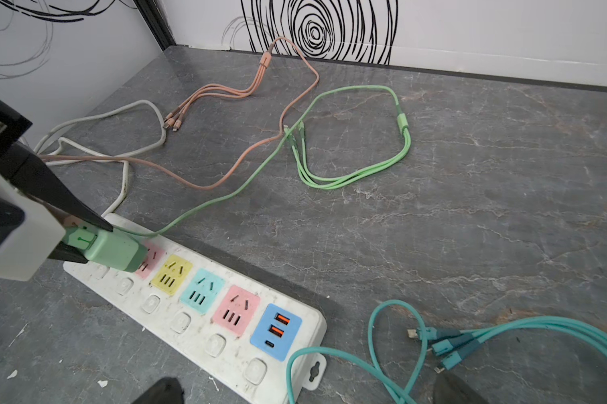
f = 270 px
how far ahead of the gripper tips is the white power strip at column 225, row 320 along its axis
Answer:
115 mm
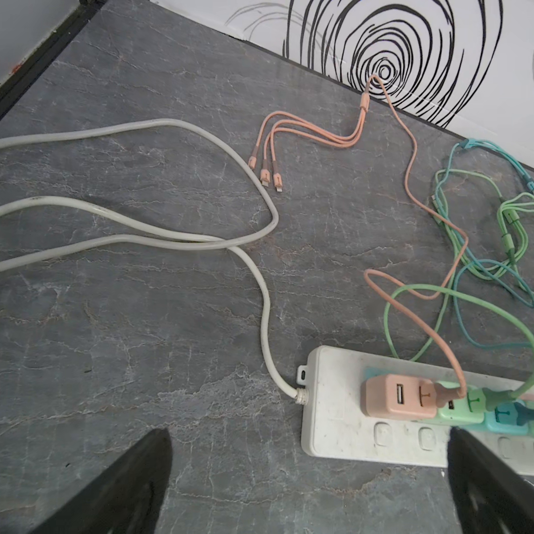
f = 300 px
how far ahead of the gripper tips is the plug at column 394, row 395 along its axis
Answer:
92 mm
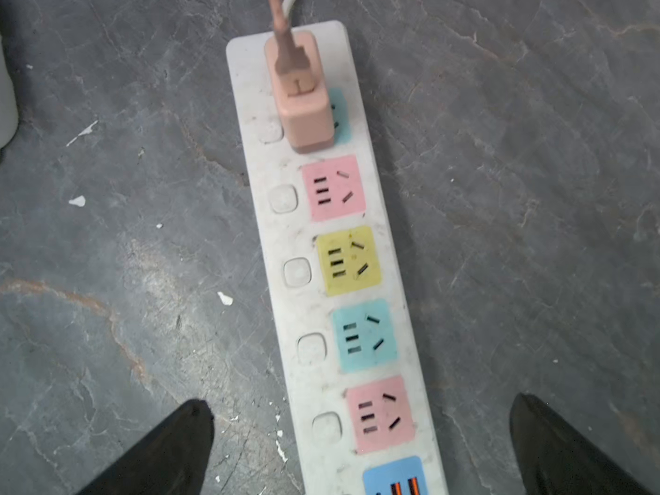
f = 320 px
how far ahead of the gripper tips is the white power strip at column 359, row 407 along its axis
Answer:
59 mm
